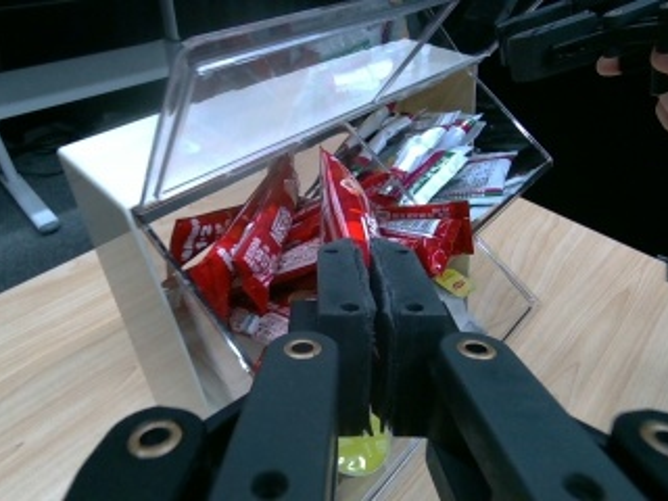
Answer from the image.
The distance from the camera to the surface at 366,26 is 15.4 centimeters.
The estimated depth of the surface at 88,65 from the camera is 169.2 centimeters.
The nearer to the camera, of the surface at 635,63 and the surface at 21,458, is the surface at 635,63.
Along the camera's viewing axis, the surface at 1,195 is 161.5 centimeters out.
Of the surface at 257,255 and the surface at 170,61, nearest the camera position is the surface at 257,255.
